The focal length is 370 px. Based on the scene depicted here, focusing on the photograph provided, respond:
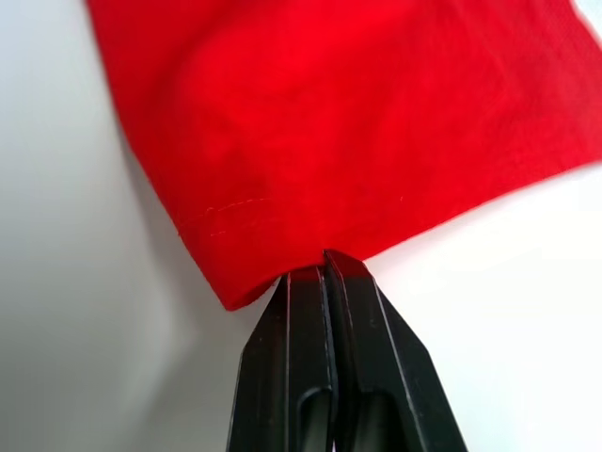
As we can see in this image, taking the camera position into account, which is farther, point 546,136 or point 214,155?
point 546,136

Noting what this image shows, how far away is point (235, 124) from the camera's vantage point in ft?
0.347

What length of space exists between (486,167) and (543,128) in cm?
4.0

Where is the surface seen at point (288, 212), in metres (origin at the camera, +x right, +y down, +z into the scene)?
(-0.003, -0.003, 0.092)

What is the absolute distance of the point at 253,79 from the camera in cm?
11.5

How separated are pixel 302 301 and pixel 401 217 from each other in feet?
0.179

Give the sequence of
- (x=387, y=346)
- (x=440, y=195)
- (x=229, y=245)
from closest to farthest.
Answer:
(x=387, y=346)
(x=229, y=245)
(x=440, y=195)

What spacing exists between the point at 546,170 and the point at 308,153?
9.4cm

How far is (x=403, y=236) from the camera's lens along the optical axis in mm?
109

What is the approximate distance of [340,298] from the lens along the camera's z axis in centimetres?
6.9

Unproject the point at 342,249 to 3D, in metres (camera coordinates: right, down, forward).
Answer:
(0.011, 0.007, 0.102)

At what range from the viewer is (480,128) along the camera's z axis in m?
0.135

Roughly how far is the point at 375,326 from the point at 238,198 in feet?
0.150

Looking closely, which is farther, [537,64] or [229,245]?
[537,64]

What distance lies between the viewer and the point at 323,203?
0.106 metres

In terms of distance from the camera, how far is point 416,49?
14.1 cm

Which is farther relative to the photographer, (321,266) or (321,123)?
(321,123)

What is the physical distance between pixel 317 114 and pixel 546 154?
92 mm

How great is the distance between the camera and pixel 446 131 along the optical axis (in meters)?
0.130

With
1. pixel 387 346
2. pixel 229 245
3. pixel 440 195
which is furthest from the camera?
pixel 440 195

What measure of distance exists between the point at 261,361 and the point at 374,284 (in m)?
0.027

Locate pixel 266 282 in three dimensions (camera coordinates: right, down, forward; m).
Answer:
(-0.007, 0.013, 0.079)

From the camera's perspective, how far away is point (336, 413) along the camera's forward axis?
0.200 ft
